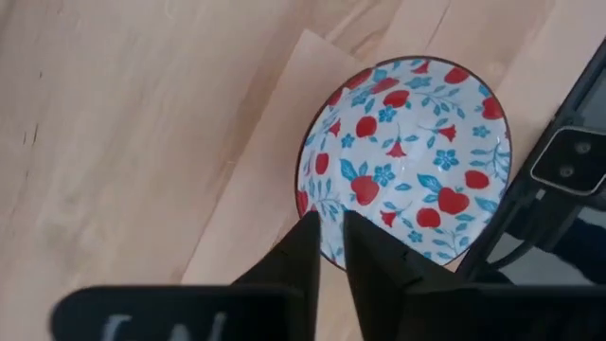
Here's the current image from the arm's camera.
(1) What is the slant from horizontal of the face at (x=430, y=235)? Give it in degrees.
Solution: 63
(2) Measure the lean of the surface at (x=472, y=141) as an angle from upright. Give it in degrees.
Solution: 19
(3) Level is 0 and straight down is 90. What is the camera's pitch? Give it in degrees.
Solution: 73
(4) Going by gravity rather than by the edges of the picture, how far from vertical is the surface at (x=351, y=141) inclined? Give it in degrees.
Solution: 75
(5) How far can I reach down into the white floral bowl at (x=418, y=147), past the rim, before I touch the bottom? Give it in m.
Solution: 0.05
